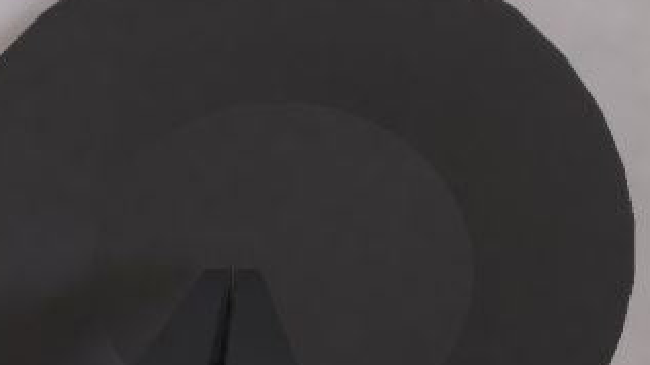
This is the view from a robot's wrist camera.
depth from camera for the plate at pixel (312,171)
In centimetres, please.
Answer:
The plate at pixel (312,171) sits about 13.8 centimetres away.
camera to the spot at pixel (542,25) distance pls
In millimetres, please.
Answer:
Roughly 134 millimetres.
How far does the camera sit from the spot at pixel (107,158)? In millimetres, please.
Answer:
133 millimetres.
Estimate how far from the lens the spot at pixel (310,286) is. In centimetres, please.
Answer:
Depth: 14.6 centimetres.
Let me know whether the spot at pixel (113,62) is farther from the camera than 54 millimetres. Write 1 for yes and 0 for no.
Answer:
1
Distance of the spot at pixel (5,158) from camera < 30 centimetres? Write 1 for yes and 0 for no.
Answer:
1
